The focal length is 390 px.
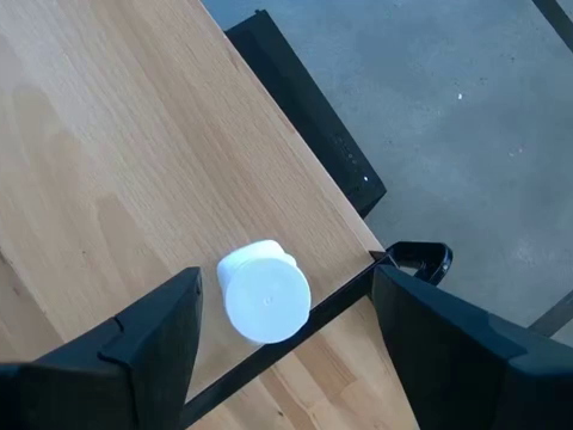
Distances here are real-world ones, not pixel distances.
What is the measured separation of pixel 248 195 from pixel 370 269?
0.303 feet

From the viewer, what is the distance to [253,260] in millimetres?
175

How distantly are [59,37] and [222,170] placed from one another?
0.15m

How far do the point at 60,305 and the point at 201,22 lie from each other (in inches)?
8.51

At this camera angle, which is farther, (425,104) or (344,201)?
(425,104)

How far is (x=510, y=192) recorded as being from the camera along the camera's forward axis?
54.50 inches

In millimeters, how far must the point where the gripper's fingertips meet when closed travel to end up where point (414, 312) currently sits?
35

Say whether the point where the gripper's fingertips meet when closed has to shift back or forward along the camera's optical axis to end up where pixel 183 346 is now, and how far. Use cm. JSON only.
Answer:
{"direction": "back", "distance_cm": 2.5}

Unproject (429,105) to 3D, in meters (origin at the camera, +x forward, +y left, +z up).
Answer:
(1.367, -0.485, 0.375)

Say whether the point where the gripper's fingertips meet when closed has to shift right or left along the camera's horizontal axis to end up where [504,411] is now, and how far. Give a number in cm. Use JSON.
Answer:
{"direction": "right", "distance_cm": 3.2}

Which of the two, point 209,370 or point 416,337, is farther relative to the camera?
point 209,370

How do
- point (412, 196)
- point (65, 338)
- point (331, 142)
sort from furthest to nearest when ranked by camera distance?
point (412, 196) → point (331, 142) → point (65, 338)

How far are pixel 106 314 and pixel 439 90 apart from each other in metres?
1.40

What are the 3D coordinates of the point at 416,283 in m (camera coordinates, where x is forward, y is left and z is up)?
(0.095, -0.031, -0.016)

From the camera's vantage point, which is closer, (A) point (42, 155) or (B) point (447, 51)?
(A) point (42, 155)

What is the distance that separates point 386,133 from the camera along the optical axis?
1335 mm

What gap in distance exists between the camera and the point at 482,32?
4.668 ft

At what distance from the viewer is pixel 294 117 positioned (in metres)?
0.80

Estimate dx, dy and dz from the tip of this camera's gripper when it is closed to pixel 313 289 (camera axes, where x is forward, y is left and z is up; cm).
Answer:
(15.3, -1.5, -3.1)

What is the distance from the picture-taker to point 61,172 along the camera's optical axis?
0.810 ft

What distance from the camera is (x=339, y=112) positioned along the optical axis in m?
1.31

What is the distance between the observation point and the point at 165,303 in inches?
3.11

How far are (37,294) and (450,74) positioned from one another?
146.6cm

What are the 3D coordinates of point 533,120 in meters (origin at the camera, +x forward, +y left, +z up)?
(1.422, -0.862, 0.334)

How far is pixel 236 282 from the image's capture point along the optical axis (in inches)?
6.77

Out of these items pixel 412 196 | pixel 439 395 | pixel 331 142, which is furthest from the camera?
pixel 412 196

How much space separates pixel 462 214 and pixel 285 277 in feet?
4.31
